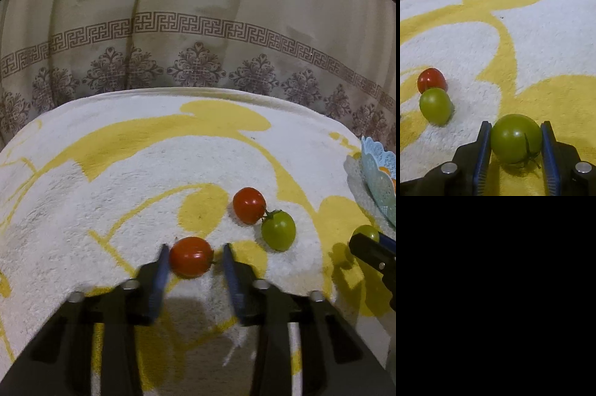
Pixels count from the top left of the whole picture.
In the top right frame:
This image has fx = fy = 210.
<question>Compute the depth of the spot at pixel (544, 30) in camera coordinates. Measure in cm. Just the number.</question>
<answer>22.5</answer>
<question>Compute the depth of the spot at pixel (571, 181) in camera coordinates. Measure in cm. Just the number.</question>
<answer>7.4</answer>
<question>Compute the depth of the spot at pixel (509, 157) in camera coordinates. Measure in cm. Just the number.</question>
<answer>11.3</answer>
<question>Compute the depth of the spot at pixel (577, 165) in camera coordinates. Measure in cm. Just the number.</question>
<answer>7.8</answer>
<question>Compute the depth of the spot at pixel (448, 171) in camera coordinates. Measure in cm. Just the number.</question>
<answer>8.0</answer>
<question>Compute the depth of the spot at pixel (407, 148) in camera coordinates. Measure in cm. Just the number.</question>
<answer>17.3</answer>
